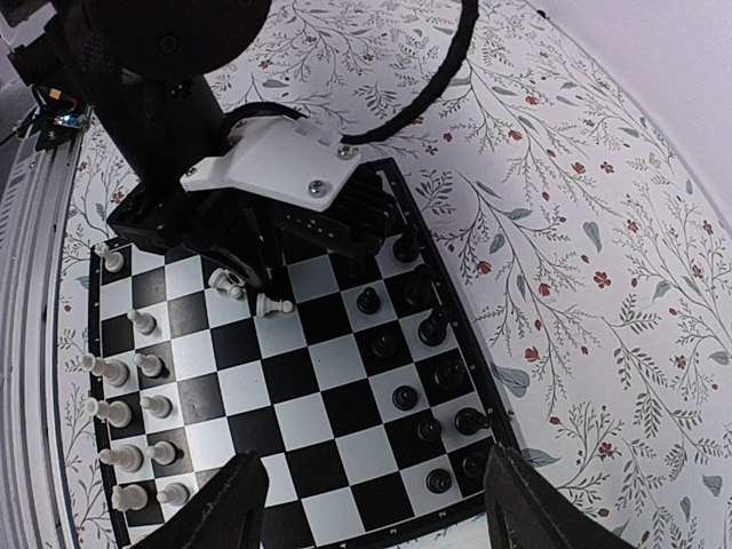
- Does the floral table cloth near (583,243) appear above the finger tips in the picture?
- Yes.
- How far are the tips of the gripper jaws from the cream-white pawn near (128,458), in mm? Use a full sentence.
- Right now, the cream-white pawn near (128,458) is 206 millimetres from the gripper tips.
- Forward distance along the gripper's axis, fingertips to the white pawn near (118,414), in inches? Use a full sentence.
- The forward offset of the white pawn near (118,414) from the gripper's fingertips along the tool axis is 3.6 inches.
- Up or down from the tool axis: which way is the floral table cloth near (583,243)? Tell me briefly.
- The gripper should go down.
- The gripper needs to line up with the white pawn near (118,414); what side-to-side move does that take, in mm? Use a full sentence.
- The left/right displacement of the white pawn near (118,414) relative to the tool tip is 170 millimetres left.
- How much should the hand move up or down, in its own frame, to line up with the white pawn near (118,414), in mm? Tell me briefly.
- You'd move 93 millimetres down.
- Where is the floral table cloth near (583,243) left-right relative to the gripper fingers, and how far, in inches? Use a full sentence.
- With respect to the gripper tips, the lateral displacement of the floral table cloth near (583,243) is 7.5 inches right.
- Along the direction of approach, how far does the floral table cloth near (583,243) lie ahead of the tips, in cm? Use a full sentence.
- Along the tool axis, the floral table cloth near (583,243) sits beyond the tool tip by 22.7 centimetres.
